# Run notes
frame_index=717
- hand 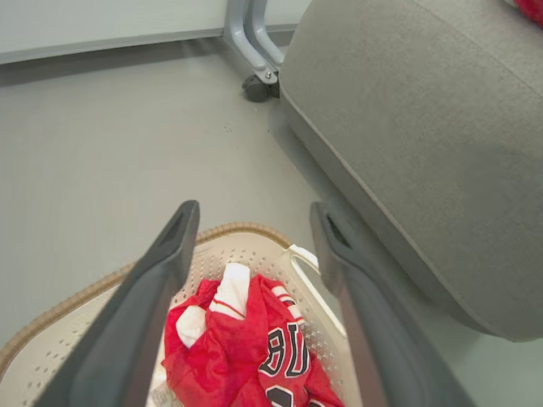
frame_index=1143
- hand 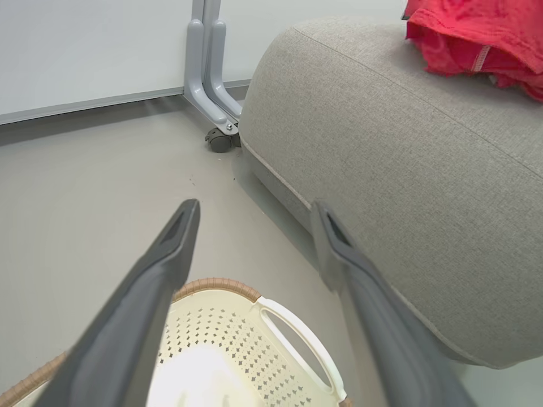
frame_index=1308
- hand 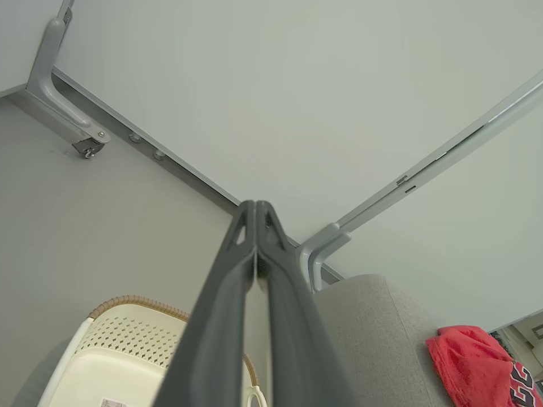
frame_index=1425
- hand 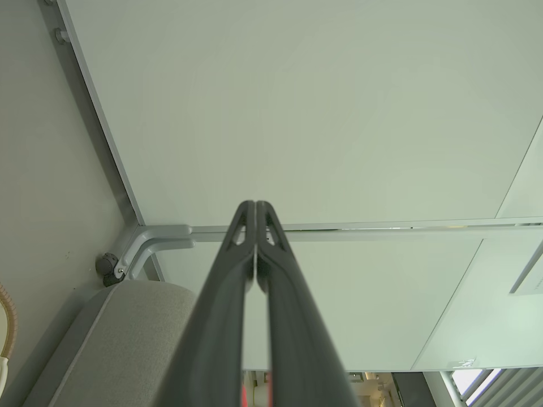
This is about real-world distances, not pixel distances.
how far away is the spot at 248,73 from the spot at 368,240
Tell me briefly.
approx 0.650 metres

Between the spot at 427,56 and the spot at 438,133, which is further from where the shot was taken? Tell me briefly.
The spot at 438,133 is the more distant one.

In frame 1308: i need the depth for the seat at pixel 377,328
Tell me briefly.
Approximately 0.580 metres.

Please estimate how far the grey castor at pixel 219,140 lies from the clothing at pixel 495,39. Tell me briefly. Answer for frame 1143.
Around 0.501 metres, point to point.

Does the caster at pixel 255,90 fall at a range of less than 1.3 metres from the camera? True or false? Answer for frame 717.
true

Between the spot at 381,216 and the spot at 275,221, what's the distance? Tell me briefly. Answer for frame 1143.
About 0.242 metres, straight-line.

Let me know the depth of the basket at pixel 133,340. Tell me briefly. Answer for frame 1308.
Looks like 0.439 metres.

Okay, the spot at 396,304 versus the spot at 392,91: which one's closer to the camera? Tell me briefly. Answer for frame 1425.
The spot at 392,91 sits closer.

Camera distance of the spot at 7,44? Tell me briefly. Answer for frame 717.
About 0.403 metres.

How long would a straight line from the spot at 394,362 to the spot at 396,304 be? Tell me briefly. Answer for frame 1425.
About 0.484 metres apart.

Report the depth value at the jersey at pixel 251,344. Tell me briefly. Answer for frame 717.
About 0.309 metres.

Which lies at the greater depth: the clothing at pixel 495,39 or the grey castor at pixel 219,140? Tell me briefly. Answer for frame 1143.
Looks like the grey castor.

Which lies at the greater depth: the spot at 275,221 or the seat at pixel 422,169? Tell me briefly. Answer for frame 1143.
The spot at 275,221, it's more distant.

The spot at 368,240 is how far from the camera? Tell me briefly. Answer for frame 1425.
It's about 0.950 metres away.

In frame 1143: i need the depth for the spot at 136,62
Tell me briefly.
That's 0.549 metres.

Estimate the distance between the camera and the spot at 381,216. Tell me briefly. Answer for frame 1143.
Maybe 0.364 metres.

